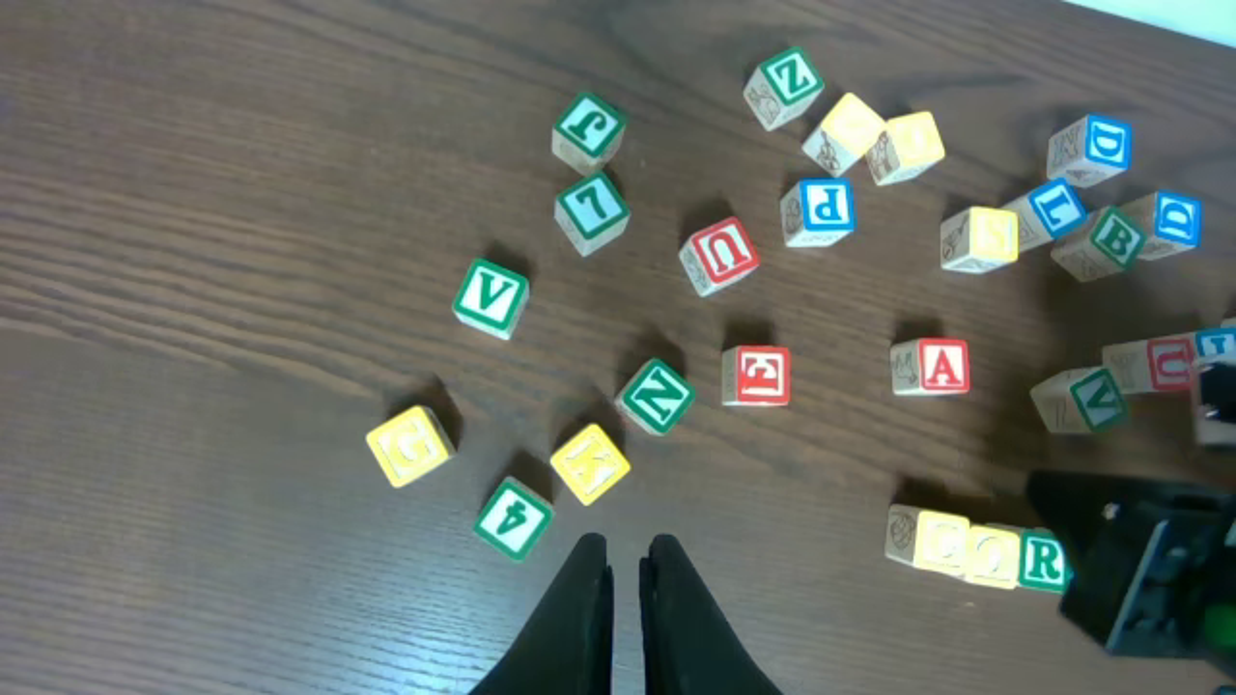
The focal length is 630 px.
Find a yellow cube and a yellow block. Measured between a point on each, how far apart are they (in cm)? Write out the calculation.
Yellow cube: at (589, 464), depth ≈ 31.5 cm
Yellow block: at (993, 549), depth ≈ 33.4 cm
Gap in the image plane ≈ 22.1 cm
Depth gap = 33.4 − 31.5 = 1.9 cm
Distance = √(gap in the image plane² + depth gap²) = √(22.1² + 1.9²) = 22.2 cm
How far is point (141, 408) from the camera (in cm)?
32.1
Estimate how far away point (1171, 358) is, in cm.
36.3
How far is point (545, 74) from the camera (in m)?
0.373
